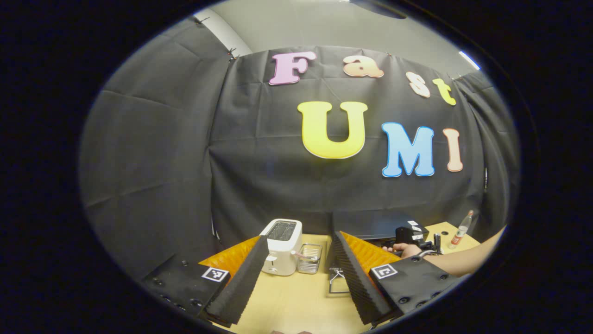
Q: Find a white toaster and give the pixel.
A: (281, 247)
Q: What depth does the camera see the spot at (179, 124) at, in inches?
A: around 18.0 inches
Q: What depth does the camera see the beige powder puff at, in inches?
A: no beige powder puff visible
